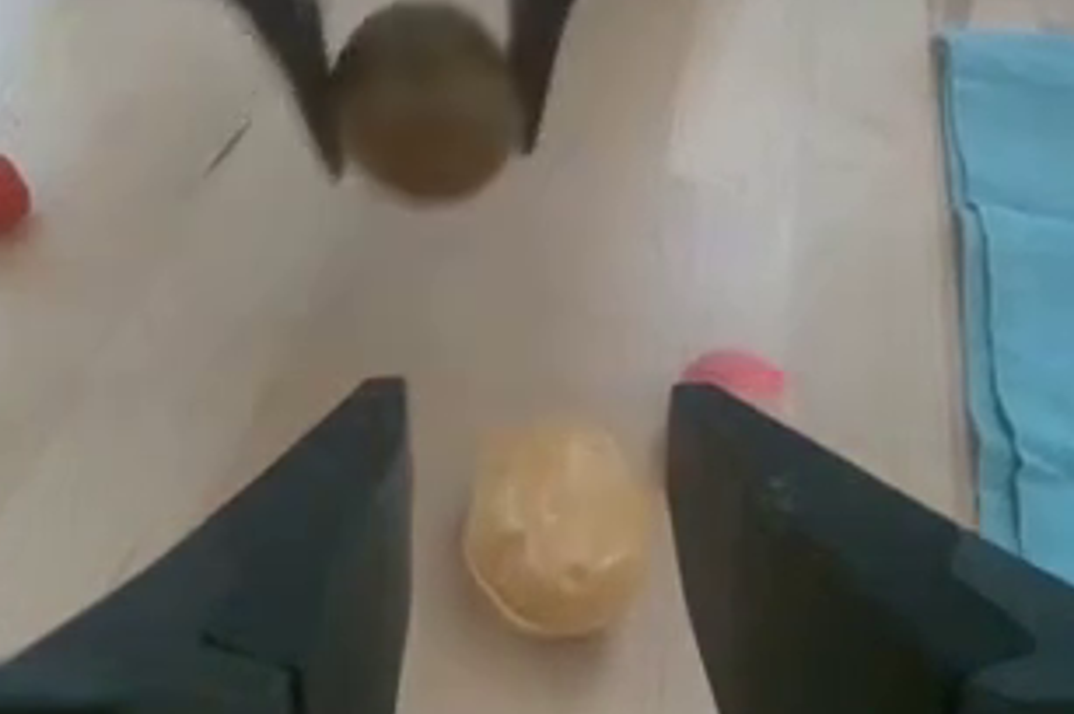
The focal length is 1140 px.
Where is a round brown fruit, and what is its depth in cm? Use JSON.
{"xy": [425, 78], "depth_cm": 29.9}
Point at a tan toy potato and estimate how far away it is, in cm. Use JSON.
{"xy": [554, 540], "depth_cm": 25.3}
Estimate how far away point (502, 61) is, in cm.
31.0
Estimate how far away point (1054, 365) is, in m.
0.34
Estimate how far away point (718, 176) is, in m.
0.40
